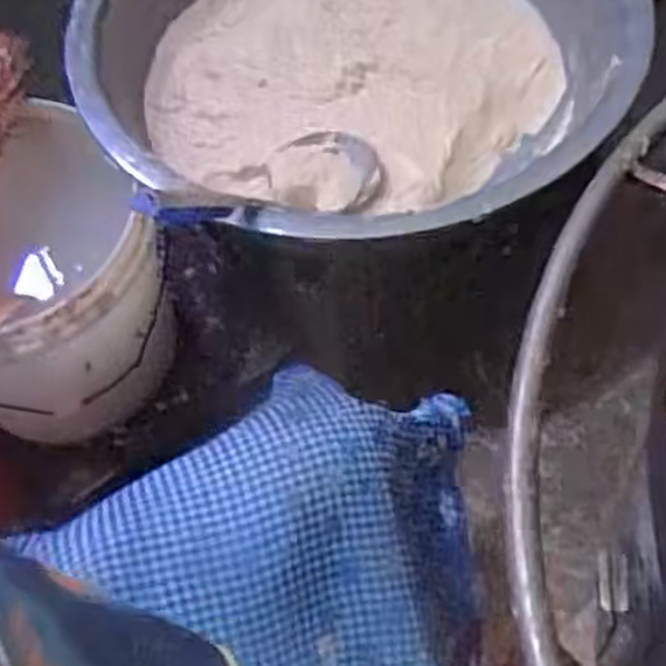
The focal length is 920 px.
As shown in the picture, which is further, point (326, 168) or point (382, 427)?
point (326, 168)

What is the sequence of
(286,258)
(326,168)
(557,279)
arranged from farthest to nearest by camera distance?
(286,258) > (326,168) > (557,279)

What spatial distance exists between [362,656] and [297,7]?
0.747 metres

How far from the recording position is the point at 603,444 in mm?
1041

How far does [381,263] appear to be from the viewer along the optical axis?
3.280 feet

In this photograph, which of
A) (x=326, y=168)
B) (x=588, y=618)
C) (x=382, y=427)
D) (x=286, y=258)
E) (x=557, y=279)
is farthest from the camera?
(x=286, y=258)

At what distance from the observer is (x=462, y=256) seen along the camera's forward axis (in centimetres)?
96.9

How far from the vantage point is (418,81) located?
97.9cm

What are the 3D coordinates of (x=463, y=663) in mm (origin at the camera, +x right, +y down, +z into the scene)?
(97, 245, 710)

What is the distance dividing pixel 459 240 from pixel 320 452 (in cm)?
44.3

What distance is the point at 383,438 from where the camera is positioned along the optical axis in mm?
588

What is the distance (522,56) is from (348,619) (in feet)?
2.179

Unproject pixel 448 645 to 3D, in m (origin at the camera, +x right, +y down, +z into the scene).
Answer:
(0.085, 0.229, 0.698)

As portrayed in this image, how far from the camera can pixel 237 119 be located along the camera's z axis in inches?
37.65

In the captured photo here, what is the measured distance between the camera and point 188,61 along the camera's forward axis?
98.3 centimetres

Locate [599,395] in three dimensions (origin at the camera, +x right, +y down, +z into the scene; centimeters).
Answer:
(30.3, 7.0, 106.0)

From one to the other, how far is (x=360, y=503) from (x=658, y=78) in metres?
0.441

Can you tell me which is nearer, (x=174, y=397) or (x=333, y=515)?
(x=333, y=515)

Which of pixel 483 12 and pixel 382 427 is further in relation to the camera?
pixel 483 12

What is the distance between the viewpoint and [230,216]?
727 millimetres

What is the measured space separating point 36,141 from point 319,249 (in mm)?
313

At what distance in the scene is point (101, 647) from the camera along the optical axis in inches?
14.61

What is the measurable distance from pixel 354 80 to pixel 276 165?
14.5 cm
